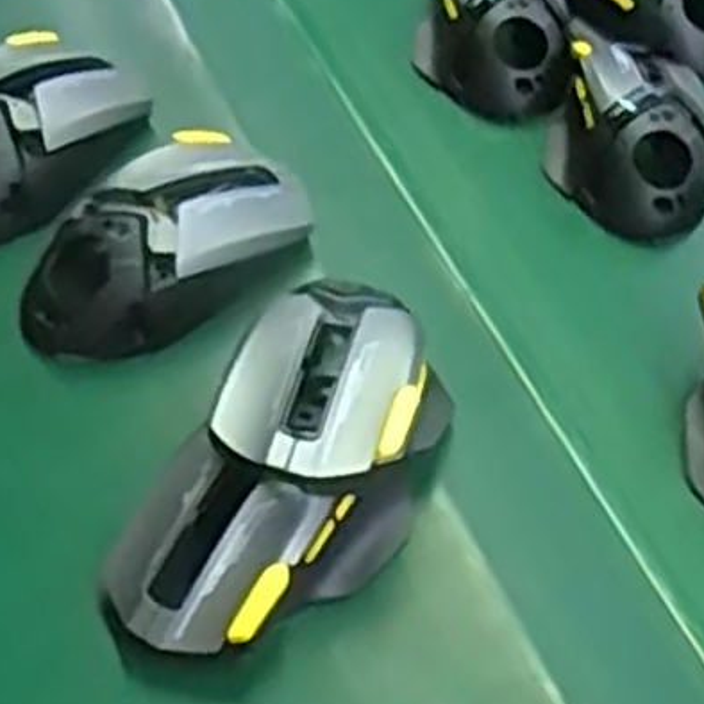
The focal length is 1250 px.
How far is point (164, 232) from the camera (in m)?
0.467
